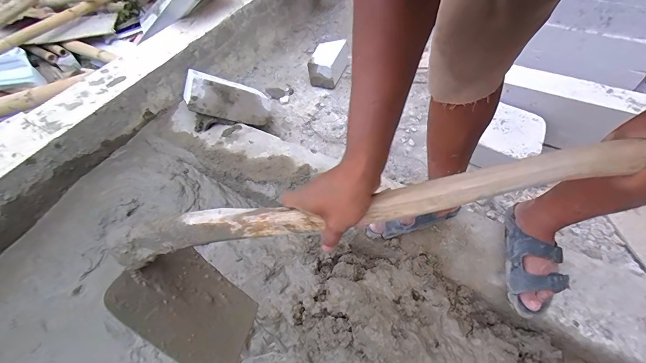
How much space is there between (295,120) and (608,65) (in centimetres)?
122.3

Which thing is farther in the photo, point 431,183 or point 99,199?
point 99,199

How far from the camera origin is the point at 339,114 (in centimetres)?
117.2

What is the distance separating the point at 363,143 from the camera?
12.56 inches

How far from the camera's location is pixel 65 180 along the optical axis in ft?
2.708

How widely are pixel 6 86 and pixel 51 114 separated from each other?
1.363 m

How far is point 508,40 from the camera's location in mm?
433

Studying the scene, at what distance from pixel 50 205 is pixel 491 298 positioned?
109.4 centimetres

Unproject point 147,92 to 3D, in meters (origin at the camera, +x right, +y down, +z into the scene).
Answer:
(-0.525, -0.267, 0.935)

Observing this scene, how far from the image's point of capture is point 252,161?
2.910 feet

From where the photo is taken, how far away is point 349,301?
64.6 cm

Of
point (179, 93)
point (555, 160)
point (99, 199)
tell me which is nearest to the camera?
point (555, 160)

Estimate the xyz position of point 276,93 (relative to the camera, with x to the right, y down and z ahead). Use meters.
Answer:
(-0.186, -0.349, 1.236)

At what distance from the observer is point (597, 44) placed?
1.173 m

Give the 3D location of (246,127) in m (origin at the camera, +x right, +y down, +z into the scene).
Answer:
(-0.241, -0.171, 0.979)

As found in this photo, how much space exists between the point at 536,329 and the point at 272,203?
26.12 inches

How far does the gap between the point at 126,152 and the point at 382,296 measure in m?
0.830

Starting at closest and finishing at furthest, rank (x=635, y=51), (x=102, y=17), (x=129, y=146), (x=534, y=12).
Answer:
(x=534, y=12) → (x=129, y=146) → (x=635, y=51) → (x=102, y=17)

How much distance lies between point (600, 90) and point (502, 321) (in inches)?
30.45

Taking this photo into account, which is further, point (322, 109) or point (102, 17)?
point (102, 17)

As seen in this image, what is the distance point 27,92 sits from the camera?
1479mm

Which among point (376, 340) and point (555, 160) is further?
point (376, 340)

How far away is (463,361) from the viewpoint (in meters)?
0.571
